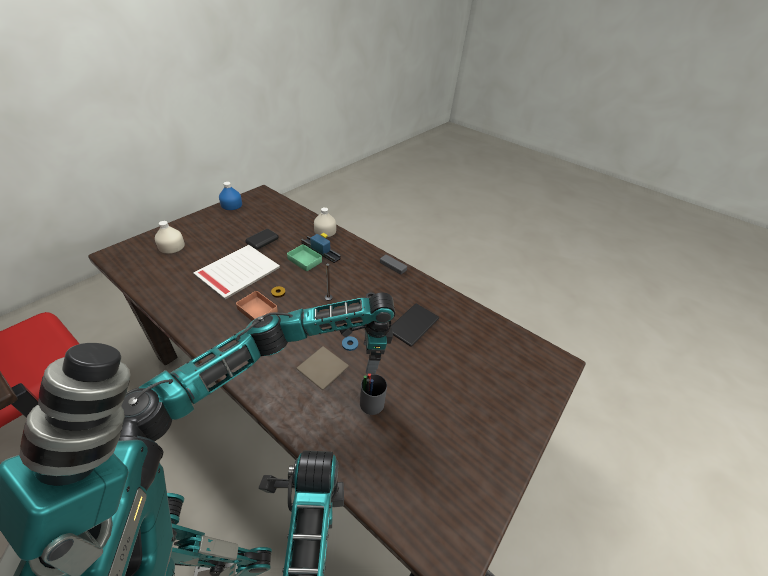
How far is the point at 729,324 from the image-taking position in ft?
9.01

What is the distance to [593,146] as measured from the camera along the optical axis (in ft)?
14.64

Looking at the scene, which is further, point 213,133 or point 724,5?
point 724,5

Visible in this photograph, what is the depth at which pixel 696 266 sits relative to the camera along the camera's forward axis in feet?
10.69

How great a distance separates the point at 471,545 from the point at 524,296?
209.0cm

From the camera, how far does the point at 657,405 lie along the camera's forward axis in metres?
2.19

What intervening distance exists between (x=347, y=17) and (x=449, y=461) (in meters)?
3.55

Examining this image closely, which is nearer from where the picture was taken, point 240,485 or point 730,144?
point 240,485

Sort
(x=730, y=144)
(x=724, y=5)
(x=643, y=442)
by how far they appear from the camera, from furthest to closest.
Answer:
(x=730, y=144) > (x=724, y=5) > (x=643, y=442)

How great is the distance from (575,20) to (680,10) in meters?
0.92

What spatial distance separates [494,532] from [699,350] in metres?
2.41

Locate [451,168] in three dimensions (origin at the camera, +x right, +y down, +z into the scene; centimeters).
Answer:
(77.0, -136.3, 429.4)

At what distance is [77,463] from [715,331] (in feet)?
11.56

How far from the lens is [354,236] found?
190.0cm

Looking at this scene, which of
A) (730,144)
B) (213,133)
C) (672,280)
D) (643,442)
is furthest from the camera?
(730,144)

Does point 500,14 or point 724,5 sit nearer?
point 724,5

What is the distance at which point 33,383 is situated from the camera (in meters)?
1.40

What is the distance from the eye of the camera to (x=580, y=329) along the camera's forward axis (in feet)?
8.48

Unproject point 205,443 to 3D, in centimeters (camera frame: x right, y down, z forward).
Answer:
(-86.1, 75.0, 181.6)

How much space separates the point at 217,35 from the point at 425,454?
282.1 cm

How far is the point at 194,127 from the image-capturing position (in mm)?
2639

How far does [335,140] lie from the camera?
12.475ft

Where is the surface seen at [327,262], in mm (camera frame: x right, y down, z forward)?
(-260, -117, 1732)
